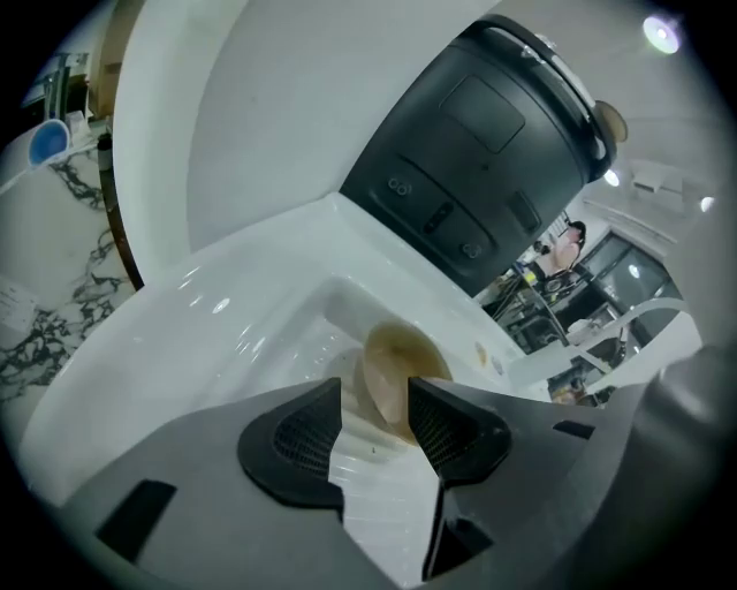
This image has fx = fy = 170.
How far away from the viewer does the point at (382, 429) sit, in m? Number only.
0.132
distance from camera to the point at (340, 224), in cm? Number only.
20.0
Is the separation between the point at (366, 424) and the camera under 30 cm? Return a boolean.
True
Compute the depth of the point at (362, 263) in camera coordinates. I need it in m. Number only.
0.195
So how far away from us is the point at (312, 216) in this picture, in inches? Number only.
6.8
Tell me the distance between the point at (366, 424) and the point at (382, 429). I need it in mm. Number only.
16
